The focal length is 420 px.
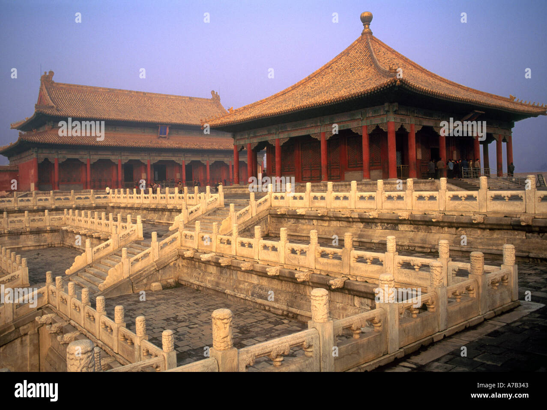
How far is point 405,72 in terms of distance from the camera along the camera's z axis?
853 inches

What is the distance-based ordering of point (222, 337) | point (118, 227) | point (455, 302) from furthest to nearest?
1. point (118, 227)
2. point (455, 302)
3. point (222, 337)

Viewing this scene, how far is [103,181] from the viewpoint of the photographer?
3684 cm

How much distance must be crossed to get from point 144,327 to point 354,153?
1654 cm

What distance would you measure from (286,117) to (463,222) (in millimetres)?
13113

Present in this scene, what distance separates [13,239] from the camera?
22.9 metres

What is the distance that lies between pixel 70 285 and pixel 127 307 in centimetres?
177

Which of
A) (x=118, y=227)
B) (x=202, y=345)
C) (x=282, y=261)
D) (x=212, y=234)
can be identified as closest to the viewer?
(x=202, y=345)

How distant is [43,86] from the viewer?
37.2 metres

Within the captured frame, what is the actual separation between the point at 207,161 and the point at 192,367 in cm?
3742

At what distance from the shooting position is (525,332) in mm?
6366

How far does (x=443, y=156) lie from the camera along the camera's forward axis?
2037 cm

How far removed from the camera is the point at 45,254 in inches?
866

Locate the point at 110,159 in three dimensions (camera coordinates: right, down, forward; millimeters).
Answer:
(-14355, -3974, 36871)

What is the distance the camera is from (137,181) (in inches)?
1513

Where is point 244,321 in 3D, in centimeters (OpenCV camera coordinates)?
(-69, 281, 1011)

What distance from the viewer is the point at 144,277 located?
45.0ft

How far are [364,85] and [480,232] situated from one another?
10143 mm

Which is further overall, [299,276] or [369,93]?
[369,93]

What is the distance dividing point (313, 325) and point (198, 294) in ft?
28.1

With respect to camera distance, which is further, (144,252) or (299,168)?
(299,168)

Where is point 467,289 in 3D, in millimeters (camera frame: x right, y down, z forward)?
(3222, 1408, 7007)

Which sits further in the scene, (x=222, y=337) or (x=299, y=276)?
(x=299, y=276)
